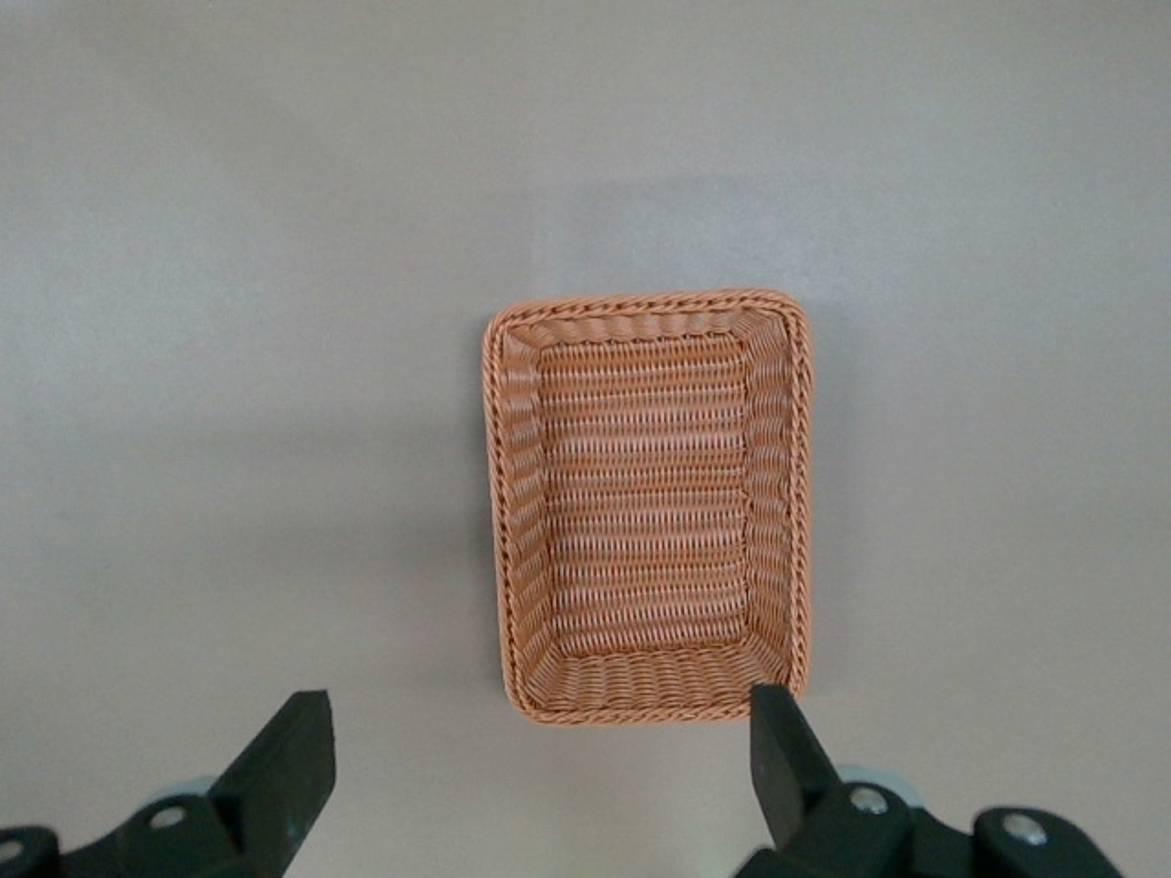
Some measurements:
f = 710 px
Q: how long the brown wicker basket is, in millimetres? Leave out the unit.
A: 338
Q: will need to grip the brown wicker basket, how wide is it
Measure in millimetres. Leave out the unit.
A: 241
